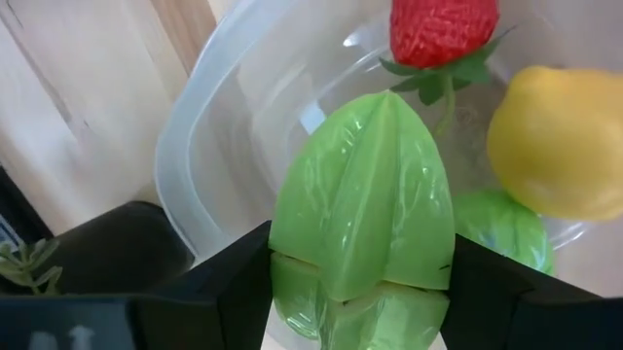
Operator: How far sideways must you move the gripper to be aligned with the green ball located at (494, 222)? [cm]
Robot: Approximately 4.9 cm right.
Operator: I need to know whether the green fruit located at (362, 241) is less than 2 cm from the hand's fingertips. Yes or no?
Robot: no
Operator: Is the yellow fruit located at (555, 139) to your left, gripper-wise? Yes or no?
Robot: no
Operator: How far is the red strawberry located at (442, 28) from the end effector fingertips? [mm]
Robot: Looks like 69 mm.
